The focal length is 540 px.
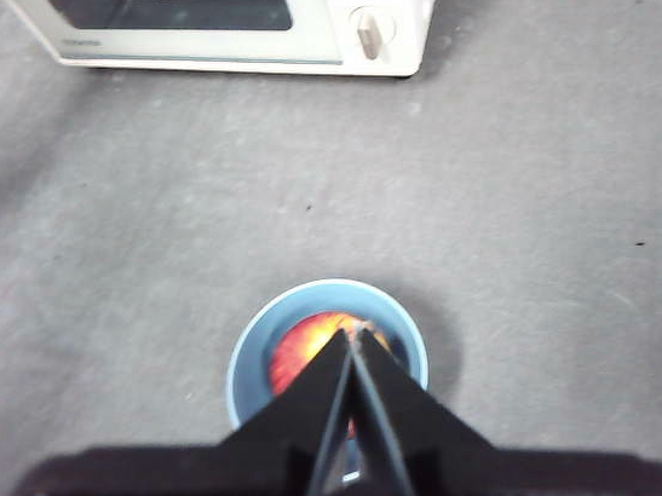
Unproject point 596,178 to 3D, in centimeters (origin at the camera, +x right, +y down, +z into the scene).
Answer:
(20.1, -5.3, 40.7)

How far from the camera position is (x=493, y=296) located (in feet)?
1.258

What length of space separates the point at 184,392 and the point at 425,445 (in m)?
0.348

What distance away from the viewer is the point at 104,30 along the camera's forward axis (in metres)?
0.505

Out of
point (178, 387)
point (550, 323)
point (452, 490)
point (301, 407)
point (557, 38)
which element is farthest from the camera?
point (557, 38)

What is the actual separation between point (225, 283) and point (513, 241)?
0.730 feet

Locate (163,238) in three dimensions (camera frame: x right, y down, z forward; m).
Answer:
(-0.139, -0.008, 0.463)

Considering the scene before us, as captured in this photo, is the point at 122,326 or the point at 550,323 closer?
the point at 550,323

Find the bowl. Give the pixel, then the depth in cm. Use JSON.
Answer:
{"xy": [246, 364], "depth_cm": 34.8}

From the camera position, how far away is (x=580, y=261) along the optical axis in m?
0.381

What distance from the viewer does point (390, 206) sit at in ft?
1.422

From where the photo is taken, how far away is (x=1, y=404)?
422 millimetres

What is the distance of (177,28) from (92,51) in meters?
0.107

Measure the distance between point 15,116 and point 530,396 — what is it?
21.66 inches

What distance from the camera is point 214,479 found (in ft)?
0.180

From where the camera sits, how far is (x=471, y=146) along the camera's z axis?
44.3 centimetres

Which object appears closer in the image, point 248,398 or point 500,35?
point 248,398

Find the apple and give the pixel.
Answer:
(298, 357)

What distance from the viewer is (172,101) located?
53.5 centimetres
